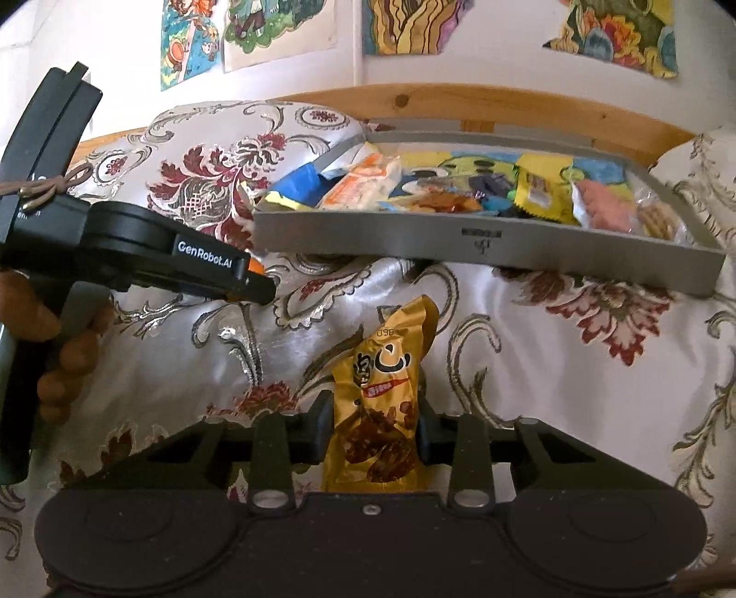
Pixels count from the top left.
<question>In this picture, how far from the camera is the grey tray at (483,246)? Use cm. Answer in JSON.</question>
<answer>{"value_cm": 20.2}</answer>
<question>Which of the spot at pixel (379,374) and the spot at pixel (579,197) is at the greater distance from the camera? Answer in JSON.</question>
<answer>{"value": "spot at pixel (579,197)"}</answer>
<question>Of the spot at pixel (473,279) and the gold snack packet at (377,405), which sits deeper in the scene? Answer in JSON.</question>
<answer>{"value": "spot at pixel (473,279)"}</answer>
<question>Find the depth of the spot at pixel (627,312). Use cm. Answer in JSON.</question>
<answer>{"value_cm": 16.0}</answer>
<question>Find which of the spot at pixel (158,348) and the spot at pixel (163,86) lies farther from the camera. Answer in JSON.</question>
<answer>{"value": "spot at pixel (163,86)"}</answer>
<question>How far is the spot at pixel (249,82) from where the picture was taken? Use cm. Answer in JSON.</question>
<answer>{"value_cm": 53.7}</answer>
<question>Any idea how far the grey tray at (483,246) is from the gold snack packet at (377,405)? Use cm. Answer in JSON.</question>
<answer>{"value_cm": 12.8}</answer>
